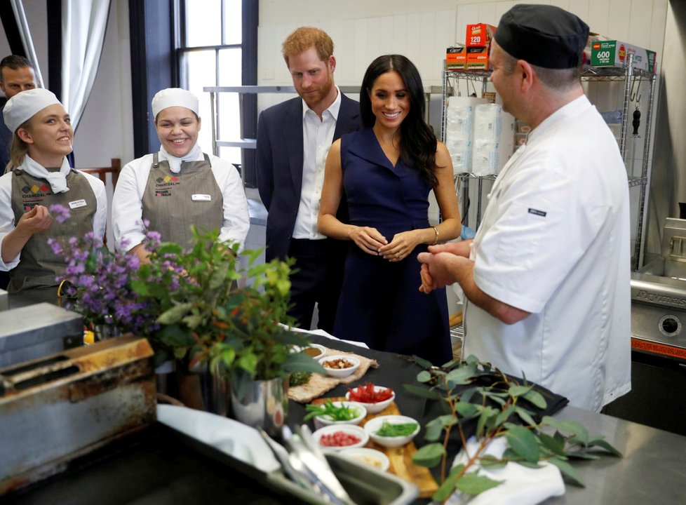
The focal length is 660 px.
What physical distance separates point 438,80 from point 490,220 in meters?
2.33

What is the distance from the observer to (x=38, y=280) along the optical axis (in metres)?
2.23

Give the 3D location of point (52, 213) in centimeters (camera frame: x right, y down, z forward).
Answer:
(-96, -13, 219)

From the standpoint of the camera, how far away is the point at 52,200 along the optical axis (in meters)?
2.36

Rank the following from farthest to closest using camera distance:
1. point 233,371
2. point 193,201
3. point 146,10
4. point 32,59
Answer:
point 146,10
point 32,59
point 193,201
point 233,371

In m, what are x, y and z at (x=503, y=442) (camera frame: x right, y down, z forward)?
(0.27, 0.31, 1.09)

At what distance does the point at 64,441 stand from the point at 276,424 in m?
0.32

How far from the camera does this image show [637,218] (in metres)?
2.97

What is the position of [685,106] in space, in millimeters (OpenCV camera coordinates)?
(1481, -632, 2846)

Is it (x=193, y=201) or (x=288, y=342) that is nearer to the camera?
(x=288, y=342)

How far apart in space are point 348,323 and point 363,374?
939 mm

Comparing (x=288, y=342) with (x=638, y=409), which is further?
(x=638, y=409)

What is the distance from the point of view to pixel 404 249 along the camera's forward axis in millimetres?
2244

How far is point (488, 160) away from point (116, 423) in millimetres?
2192

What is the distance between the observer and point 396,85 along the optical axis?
226cm

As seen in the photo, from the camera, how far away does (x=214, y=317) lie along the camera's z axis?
1.01 m

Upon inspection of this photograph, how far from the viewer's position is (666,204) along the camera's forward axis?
9.70ft

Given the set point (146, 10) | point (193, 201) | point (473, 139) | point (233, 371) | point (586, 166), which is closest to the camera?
point (233, 371)

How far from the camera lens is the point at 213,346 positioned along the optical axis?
0.99m

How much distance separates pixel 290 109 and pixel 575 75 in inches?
55.6

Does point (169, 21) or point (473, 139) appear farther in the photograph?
point (169, 21)

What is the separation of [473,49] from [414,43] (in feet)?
3.26

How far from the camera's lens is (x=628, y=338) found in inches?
64.6
